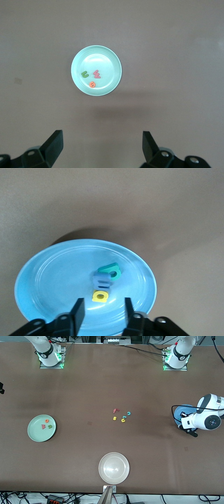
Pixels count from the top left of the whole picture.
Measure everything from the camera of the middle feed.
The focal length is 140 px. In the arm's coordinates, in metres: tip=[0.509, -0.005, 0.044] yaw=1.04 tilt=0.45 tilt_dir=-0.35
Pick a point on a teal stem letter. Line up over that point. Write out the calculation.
Teal stem letter: at (111, 271)
Spot straight below the gripper: (103, 281)
Error right in the picture ~ 0.013 m
Error up in the picture ~ 0.013 m
Picture right, in the arm's axes = (cos(yaw), sin(yaw)) = (cos(1.04), sin(1.04)) = (0.506, 0.862)
Picture up, in the arm's axes = (-sin(yaw), cos(yaw)) = (-0.862, 0.506)
Move = error right * picture right + error up * picture up = 0.013 * (0.506, 0.862) + 0.013 * (-0.862, 0.506) = (-0.005, 0.018) m
Target = tip + move = (0.509, -0.005) + (-0.005, 0.018) = (0.504, 0.013) m
Distance to move = sqrt((-0.005)**2 + 0.018**2) = 0.019 m
Already lined up (within 0.02 m)? 0.019 < 0.02, so yes
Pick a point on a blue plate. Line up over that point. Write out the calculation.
Blue plate: at (52, 276)
Spot straight below the gripper: (103, 281)
Error right in the picture ~ -0.071 m
Error up in the picture ~ 0.013 m
Picture right, in the arm's axes = (cos(yaw), sin(yaw)) = (cos(1.04), sin(1.04)) = (0.506, 0.862)
Picture up, in the arm's axes = (-sin(yaw), cos(yaw)) = (-0.862, 0.506)
Move = error right * picture right + error up * picture up = -0.071 * (0.506, 0.862) + 0.013 * (-0.862, 0.506) = (-0.047, -0.055) m
Target = tip + move = (0.509, -0.005) + (-0.047, -0.055) = (0.462, -0.060) m
Distance to move = sqrt((-0.047)**2 + (-0.055)**2) = 0.072 m
Already lined up (within 0.02 m)? 0.072 >= 0.02, so no
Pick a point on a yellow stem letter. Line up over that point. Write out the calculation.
Yellow stem letter: at (99, 295)
Spot straight below the gripper: (103, 281)
Error right in the picture ~ -0.007 m
Error up in the picture ~ -0.032 m
Picture right, in the arm's axes = (cos(yaw), sin(yaw)) = (cos(1.04), sin(1.04)) = (0.506, 0.862)
Picture up, in the arm's axes = (-sin(yaw), cos(yaw)) = (-0.862, 0.506)
Move = error right * picture right + error up * picture up = -0.007 * (0.506, 0.862) + (-0.032) * (-0.862, 0.506) = (0.024, -0.022) m
Target = tip + move = (0.509, -0.005) + (0.024, -0.022) = (0.533, -0.027) m
Distance to move = sqrt(0.024**2 + (-0.022)**2) = 0.033 m
Already lined up (within 0.02 m)? 0.033 >= 0.02, so no
